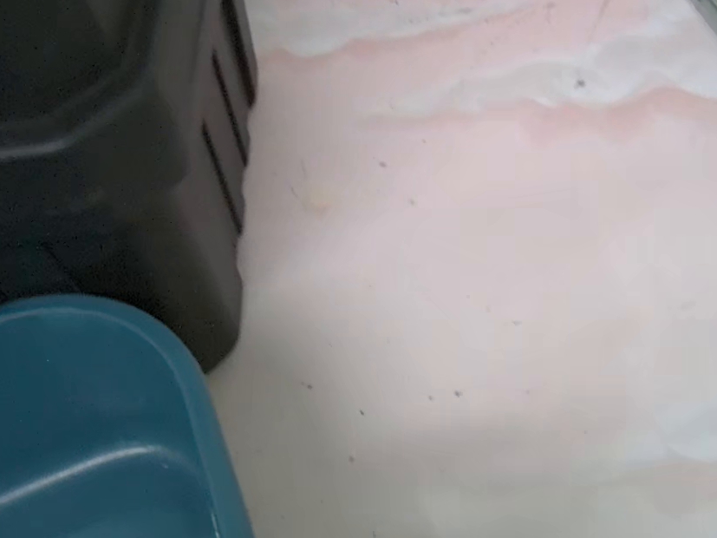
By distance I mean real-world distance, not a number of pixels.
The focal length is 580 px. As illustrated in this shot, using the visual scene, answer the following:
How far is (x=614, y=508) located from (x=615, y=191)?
0.451 ft

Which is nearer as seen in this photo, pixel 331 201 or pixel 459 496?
pixel 459 496

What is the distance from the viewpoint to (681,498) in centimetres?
17.5

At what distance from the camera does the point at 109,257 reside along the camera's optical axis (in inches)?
6.34

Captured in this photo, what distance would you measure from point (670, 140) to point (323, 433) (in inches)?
8.16

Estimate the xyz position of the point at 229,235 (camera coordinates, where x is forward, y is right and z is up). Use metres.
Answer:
(0.236, -0.050, 0.011)

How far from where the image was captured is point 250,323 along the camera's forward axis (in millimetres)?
237

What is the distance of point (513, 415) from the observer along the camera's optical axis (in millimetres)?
200

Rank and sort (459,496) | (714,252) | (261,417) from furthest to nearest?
(714,252) → (261,417) → (459,496)

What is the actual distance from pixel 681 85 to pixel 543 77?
0.226ft

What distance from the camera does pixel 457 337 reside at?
222 mm

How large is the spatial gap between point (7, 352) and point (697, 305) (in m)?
0.23

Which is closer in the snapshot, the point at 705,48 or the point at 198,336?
the point at 198,336

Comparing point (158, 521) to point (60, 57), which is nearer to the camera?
point (60, 57)

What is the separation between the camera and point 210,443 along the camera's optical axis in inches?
5.11

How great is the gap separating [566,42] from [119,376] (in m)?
0.28

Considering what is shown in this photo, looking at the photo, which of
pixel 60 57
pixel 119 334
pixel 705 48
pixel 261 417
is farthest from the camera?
pixel 705 48

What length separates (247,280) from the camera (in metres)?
0.25

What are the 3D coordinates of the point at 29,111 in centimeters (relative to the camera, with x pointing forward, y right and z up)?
(12.8, -6.6, 2.9)

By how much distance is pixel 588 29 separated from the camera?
335 millimetres

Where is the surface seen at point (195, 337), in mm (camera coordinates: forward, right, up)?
(200, -55, -22)

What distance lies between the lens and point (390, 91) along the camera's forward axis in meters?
0.32

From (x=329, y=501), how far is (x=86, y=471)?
8.4 centimetres
